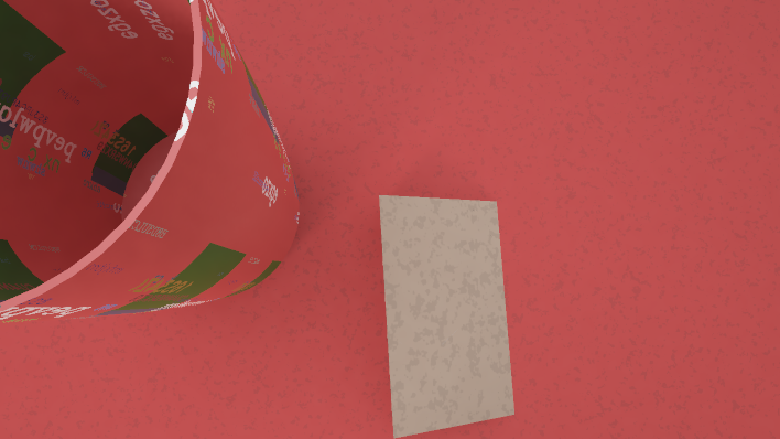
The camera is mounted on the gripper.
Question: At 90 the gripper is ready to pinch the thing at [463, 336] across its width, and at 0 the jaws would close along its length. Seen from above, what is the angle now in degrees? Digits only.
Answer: 86

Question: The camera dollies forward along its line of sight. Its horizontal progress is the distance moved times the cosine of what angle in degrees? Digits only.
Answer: 80

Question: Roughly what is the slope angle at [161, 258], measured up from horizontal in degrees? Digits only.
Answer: 90

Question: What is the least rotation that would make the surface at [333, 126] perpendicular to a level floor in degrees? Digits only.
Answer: 90

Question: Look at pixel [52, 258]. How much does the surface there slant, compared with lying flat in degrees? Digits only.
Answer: 87

